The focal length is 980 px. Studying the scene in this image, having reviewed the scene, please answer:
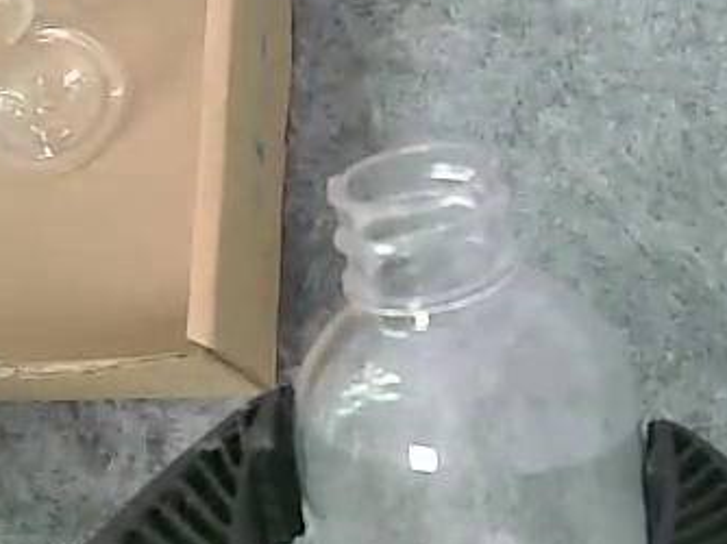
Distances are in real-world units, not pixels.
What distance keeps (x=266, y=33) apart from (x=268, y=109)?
18mm

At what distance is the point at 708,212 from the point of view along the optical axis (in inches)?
8.86

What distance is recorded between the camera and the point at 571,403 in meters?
0.125

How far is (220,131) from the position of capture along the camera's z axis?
0.186 m

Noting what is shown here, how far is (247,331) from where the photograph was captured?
8.01 inches

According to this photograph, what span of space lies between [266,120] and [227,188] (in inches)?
1.54

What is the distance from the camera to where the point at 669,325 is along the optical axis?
21.8 cm

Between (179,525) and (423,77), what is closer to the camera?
(179,525)

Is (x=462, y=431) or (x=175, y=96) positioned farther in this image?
(x=175, y=96)

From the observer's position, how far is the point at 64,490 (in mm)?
229

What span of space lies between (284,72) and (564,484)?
0.148m

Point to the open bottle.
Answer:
(475, 518)

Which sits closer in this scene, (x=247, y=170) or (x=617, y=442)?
(x=617, y=442)

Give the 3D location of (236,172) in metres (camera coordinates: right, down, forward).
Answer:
(-0.025, -0.019, 0.195)

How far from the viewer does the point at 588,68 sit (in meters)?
0.242

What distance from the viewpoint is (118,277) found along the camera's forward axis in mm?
248

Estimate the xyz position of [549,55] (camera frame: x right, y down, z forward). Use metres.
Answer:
(0.047, -0.055, 0.244)

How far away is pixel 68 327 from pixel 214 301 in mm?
82
